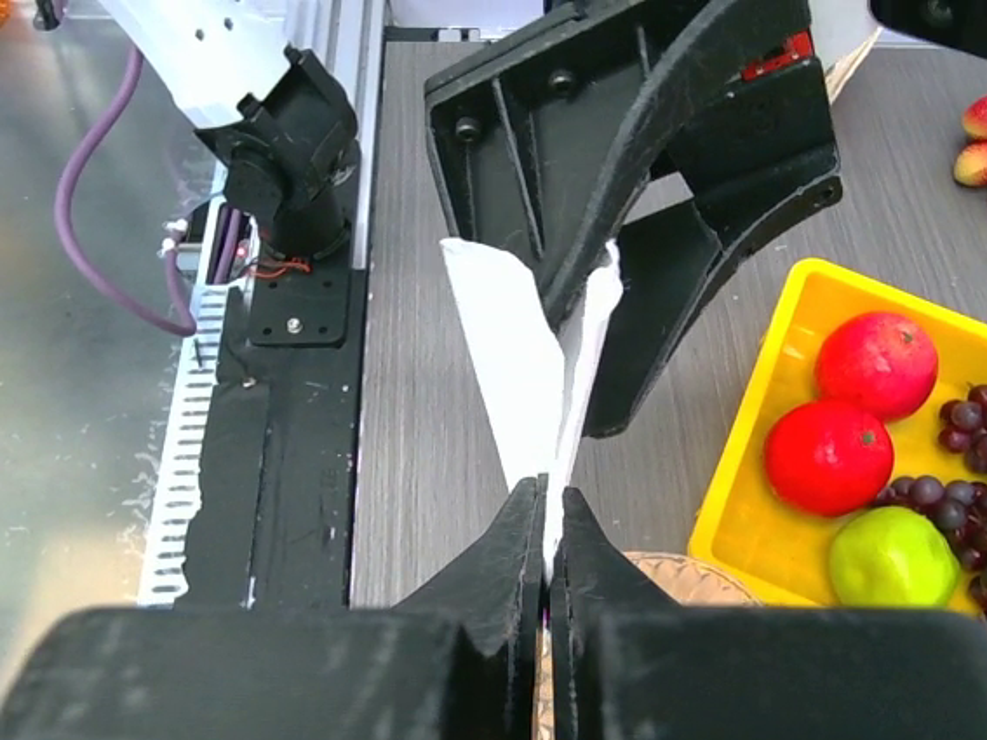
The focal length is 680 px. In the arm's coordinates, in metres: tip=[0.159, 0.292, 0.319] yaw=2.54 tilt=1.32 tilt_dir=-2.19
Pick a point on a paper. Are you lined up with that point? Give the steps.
Paper: pixel (535, 375)
Spot straight below the gripper: (520, 658)
Error right in the picture ≈ -0.002 m
Error up in the picture ≈ 0.034 m
Picture right, in the arm's axes = (cos(yaw), sin(yaw)) = (cos(2.54), sin(2.54)) = (-0.824, 0.566)
Picture up, in the arm's axes = (-sin(yaw), cos(yaw)) = (-0.566, -0.824)
Move = error right × picture right + error up × picture up = -0.002 × (-0.824, 0.566) + 0.034 × (-0.566, -0.824) = (-0.018, -0.029) m
Goal = tip + move = (0.159, 0.292) + (-0.018, -0.029) = (0.141, 0.263) m
Distance to move = √((-0.018)² + (-0.029)²) = 0.034 m
Lined up (within 0.02 m)? 0.034 ≥ 0.02, so no
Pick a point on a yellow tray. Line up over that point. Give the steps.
Yellow tray: pixel (752, 535)
Spot straight below the gripper: (520, 658)
Error right in the picture ≈ 0.155 m
Error up in the picture ≈ 0.081 m
Picture right, in the arm's axes = (cos(yaw), sin(yaw)) = (cos(2.54), sin(2.54)) = (-0.824, 0.566)
Picture up, in the arm's axes = (-sin(yaw), cos(yaw)) = (-0.566, -0.824)
Move = error right × picture right + error up × picture up = 0.155 × (-0.824, 0.566) + 0.081 × (-0.566, -0.824) = (-0.174, 0.021) m
Goal = tip + move = (0.159, 0.292) + (-0.174, 0.021) = (-0.015, 0.313) m
Distance to move = √((-0.174)² + 0.021²) = 0.175 m
Lined up before the move (within 0.02 m)? 0.175 ≥ 0.02, so no
